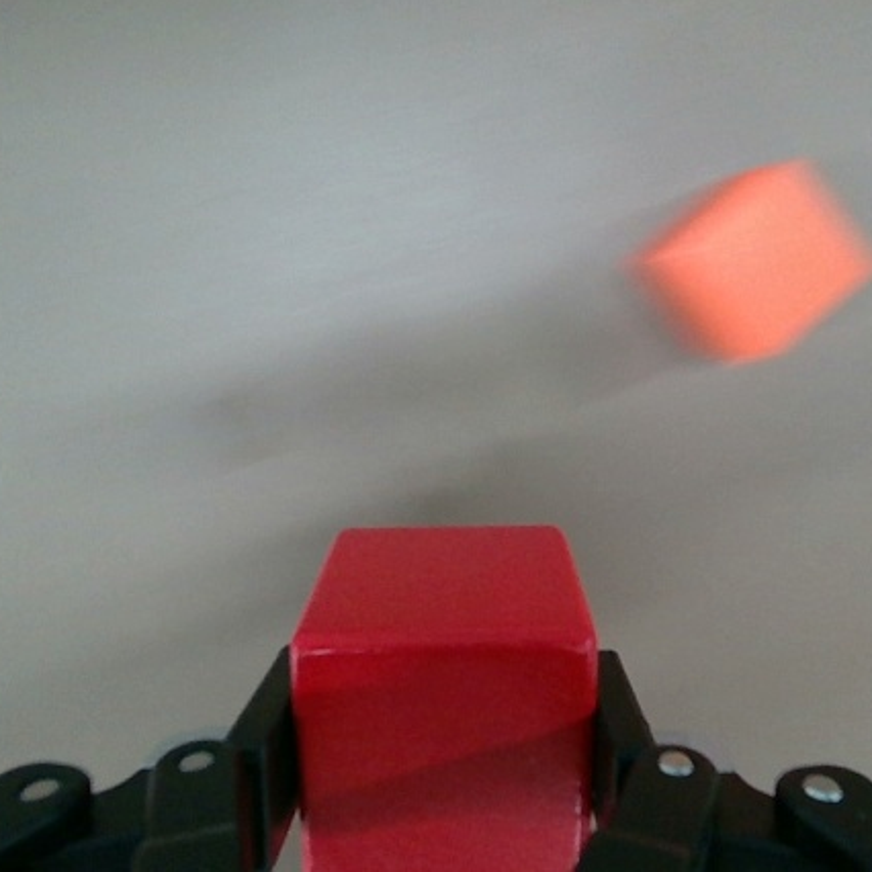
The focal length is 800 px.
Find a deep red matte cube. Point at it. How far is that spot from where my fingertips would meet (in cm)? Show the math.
Where the fingertips would meet: pixel (449, 689), depth: about 16.4 cm
Deep red matte cube: pixel (445, 645), depth: about 13.0 cm
Forward = object depth - fingertip depth = 13.0 - 16.4 = -3.4 cm
Right of the fingertips: about 0.1 cm
Down from the fingertips: about -2.0 cm
Straight-line distance = sqrt(forward^2 + right^2 + down^2) = sqrt((-3.4)^2 + 0.1^2 + (-2.0)^2) = 3.9 cm
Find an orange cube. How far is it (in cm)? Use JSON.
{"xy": [768, 256], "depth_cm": 26.9}
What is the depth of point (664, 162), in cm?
30.8
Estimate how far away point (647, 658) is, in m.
0.333
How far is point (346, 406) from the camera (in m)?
0.307
